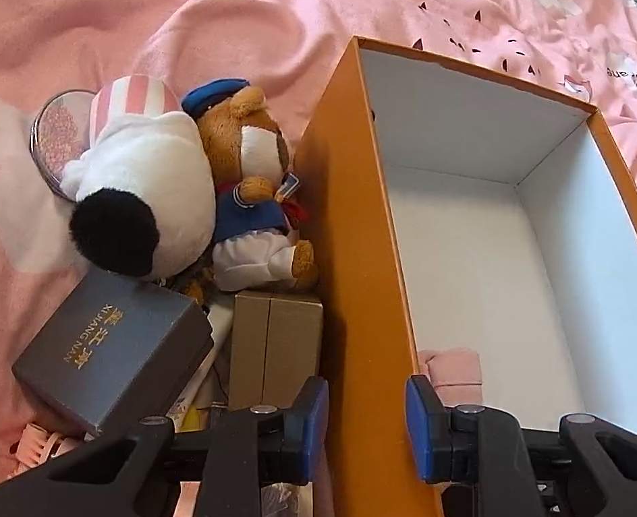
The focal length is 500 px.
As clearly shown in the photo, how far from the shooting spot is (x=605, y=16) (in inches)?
33.80

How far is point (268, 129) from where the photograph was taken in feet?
0.93

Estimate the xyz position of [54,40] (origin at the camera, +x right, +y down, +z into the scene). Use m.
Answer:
(-0.183, -0.148, 0.287)

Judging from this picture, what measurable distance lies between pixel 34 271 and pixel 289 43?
261 mm

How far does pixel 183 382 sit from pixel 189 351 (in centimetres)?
1.6

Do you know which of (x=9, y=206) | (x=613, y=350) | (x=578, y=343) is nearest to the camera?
(x=9, y=206)

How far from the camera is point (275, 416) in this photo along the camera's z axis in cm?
10.6

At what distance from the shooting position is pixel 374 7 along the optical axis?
432 mm

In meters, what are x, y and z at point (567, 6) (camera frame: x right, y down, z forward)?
(0.453, -0.481, 0.777)

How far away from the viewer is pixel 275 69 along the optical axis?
36.2cm

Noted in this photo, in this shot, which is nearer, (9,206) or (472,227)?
(9,206)

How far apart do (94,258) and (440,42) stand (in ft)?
1.27

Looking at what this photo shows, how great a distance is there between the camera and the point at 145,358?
0.667ft

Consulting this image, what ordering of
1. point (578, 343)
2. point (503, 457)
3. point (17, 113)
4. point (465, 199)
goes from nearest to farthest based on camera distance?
point (503, 457) < point (17, 113) < point (578, 343) < point (465, 199)

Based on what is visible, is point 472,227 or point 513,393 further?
point 472,227

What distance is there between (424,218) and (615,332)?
176 millimetres

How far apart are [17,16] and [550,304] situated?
460 millimetres

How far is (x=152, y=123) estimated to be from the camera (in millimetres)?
237

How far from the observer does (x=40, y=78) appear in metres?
0.28

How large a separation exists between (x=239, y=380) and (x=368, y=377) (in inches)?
2.55

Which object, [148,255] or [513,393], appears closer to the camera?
[148,255]

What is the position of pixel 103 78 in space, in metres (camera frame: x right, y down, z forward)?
(-0.146, -0.120, 0.301)

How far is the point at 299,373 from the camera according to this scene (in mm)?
247
